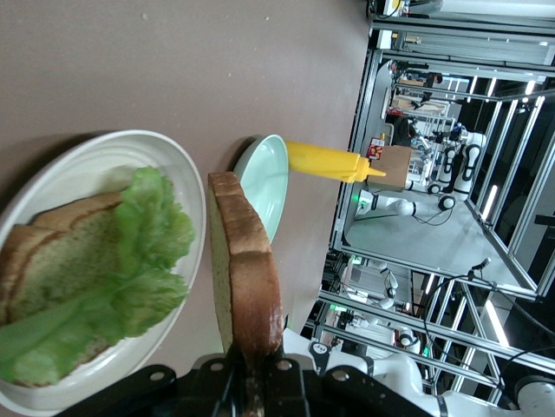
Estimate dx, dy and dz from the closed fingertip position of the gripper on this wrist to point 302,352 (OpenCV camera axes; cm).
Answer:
(7.0, 32.0, 75.1)

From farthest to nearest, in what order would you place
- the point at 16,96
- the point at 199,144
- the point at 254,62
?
the point at 254,62
the point at 199,144
the point at 16,96

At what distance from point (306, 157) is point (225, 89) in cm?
22.1

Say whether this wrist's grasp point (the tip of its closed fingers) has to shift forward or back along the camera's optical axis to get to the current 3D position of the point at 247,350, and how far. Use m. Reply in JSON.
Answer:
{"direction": "back", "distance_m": 0.042}

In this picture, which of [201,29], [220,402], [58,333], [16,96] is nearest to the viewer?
[220,402]

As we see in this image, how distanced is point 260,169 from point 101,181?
11.81 inches

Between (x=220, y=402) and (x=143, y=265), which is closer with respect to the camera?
(x=220, y=402)

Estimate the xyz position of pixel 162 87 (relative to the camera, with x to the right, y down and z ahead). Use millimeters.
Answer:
(-98, -104, 278)

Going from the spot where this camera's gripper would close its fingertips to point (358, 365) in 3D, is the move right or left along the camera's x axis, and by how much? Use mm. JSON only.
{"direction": "right", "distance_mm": 220}

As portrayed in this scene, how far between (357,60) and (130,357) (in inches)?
47.22

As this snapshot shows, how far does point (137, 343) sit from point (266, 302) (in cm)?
22.5

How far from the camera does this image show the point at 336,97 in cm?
97.3

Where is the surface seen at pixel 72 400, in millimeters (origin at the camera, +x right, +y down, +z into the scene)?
(-147, 133, 235)

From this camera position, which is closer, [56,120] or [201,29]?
[56,120]

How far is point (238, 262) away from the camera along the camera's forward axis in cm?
12.5

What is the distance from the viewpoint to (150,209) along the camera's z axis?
247 millimetres

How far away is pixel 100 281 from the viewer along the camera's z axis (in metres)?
0.230

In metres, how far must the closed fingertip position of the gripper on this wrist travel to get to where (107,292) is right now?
0.128

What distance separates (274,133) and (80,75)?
1.212ft

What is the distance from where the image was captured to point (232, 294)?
0.122 meters

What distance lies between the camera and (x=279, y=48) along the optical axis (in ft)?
1.611

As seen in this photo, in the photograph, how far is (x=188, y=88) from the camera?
31.1 centimetres

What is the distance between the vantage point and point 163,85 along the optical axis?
0.914 feet

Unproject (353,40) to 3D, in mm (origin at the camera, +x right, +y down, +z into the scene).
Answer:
(227, -533, 1037)

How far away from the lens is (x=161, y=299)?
0.244 metres

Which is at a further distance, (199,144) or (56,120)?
(199,144)

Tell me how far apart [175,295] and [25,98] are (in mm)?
154
